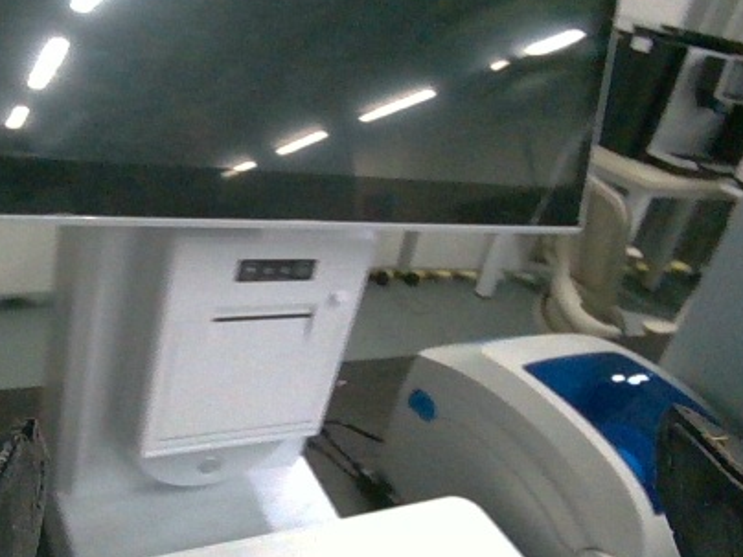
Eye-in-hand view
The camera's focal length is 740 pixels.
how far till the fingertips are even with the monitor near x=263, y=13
27.4 centimeters.

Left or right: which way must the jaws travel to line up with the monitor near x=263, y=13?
Left.

